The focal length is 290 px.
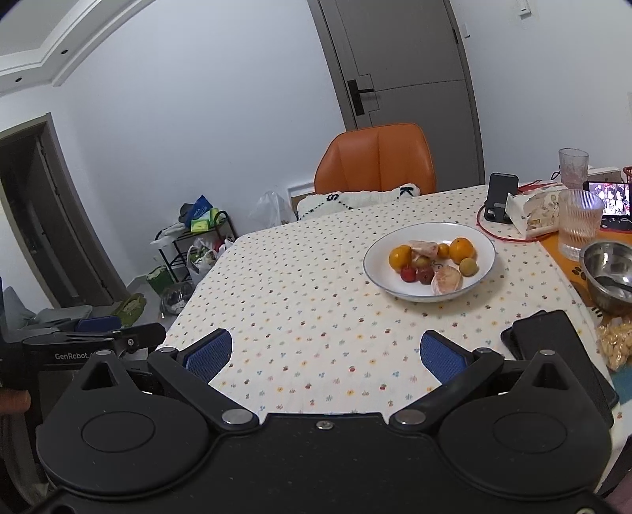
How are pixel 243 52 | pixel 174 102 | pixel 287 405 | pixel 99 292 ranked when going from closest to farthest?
pixel 287 405, pixel 243 52, pixel 174 102, pixel 99 292

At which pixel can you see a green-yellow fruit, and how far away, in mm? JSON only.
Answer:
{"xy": [468, 266], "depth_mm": 391}

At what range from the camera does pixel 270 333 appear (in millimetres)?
429

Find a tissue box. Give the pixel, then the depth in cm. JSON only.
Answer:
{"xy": [533, 210], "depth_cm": 40.1}

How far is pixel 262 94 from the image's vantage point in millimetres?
1665

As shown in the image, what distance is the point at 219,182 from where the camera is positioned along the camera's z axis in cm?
200.9

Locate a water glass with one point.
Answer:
(579, 223)

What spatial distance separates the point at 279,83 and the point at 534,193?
5.600ft

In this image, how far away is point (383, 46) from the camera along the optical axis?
142.2 centimetres

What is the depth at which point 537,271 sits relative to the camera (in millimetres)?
360

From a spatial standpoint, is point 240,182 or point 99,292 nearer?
point 240,182

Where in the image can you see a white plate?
(379, 273)

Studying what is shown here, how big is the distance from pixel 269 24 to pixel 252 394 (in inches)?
78.69

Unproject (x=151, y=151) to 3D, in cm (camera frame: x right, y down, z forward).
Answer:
(-134.5, -85.7, 189.8)

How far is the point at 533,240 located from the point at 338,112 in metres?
1.583

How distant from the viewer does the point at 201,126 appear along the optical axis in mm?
1794

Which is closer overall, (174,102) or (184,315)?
(184,315)

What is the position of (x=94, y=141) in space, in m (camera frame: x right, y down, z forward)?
(-2.023, -1.053, 1.849)

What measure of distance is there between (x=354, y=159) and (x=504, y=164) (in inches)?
39.22

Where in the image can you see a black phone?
(561, 348)

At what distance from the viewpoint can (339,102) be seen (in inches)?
64.79

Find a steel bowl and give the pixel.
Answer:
(608, 273)

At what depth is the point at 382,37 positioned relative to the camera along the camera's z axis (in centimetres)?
139.1
